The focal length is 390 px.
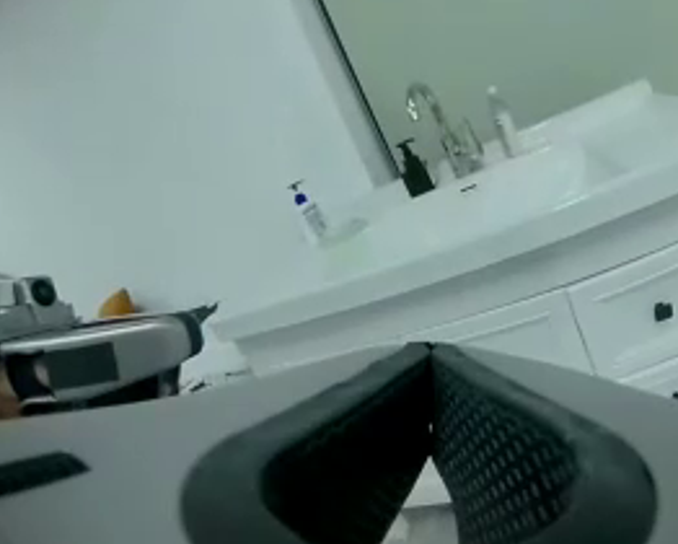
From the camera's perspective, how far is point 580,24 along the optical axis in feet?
2.58

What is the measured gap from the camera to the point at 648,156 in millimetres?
431

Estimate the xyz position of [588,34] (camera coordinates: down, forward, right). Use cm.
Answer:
(-63.6, 79.3, 68.4)

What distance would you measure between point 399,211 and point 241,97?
574mm

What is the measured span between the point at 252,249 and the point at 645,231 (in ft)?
3.67

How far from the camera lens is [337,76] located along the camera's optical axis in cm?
103.5

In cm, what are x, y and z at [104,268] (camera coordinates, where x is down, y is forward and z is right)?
(2.7, 168.5, -100.9)

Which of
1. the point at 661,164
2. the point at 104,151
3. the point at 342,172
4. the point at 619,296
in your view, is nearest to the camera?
the point at 661,164

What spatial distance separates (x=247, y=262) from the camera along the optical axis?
1.35m

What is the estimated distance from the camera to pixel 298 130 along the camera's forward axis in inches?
41.53

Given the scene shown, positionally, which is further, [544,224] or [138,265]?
[138,265]

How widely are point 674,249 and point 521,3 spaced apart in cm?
81.4

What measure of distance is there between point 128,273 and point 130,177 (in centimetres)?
43.0

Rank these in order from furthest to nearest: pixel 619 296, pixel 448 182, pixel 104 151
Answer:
pixel 104 151, pixel 448 182, pixel 619 296

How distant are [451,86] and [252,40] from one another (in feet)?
1.96

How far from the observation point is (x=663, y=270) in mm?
471

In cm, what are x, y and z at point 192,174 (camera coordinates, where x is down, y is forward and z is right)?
(-29.4, 126.4, -48.5)

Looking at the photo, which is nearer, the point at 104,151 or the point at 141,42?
the point at 141,42

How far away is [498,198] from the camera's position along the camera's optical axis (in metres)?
0.81

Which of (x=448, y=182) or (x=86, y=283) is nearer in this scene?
(x=448, y=182)

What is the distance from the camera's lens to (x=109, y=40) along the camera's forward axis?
116.7cm

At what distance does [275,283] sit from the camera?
84.5 centimetres

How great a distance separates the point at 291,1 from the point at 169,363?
3.328 feet
